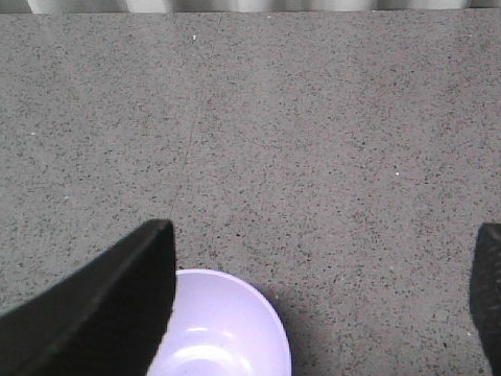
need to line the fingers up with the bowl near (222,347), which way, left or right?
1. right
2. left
2
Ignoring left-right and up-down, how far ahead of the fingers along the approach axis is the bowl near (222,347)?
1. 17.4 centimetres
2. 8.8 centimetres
1
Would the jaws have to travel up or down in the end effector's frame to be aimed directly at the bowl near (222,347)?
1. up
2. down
2
